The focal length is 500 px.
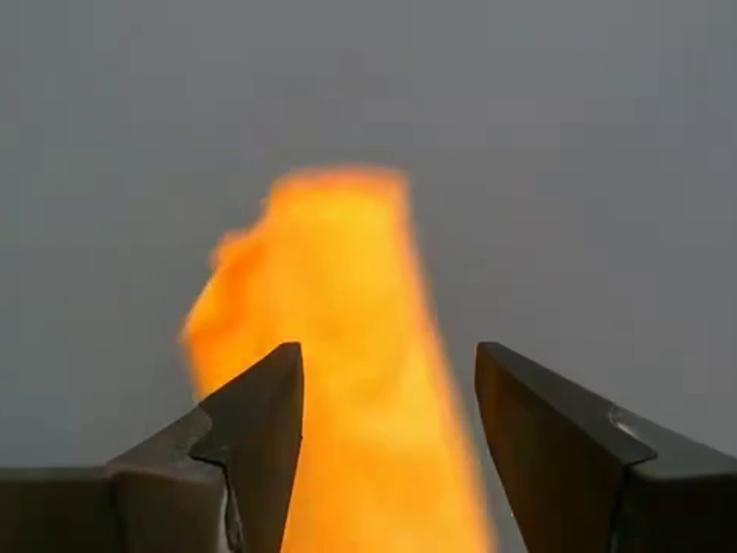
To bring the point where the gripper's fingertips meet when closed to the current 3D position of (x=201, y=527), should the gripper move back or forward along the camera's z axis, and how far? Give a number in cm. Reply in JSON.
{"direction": "back", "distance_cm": 6.0}

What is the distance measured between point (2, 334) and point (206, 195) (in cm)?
9.5

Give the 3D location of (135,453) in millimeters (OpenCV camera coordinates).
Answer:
(-29, 22, 60)

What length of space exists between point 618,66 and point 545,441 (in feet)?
0.755

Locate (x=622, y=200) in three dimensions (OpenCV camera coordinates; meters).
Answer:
(0.116, -0.035, 0.233)

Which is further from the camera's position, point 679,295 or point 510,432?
point 679,295

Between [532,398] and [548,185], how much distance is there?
168 mm

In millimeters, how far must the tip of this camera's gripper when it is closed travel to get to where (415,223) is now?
114

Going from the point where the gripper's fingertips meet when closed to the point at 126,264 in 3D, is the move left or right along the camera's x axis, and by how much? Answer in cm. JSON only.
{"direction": "left", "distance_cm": 10.3}

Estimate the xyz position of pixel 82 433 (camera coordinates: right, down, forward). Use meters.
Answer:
(-0.108, 0.059, 0.180)

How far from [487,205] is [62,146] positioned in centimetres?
18.1

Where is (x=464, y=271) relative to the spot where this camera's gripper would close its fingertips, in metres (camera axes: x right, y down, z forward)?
(0.036, -0.022, 0.104)

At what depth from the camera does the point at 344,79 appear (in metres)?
0.221

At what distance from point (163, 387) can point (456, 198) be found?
0.473ft

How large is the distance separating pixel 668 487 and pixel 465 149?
188mm

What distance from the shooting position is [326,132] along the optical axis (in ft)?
0.707

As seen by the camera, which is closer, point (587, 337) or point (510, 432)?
point (510, 432)

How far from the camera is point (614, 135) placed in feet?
0.781

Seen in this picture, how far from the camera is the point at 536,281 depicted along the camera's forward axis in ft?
0.717

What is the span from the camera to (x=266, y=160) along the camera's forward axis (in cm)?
20.9

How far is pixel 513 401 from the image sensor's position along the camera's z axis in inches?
3.44

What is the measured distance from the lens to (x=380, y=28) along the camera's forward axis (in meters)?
0.229

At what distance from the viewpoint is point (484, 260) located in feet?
0.709

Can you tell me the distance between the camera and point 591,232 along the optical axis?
0.746ft
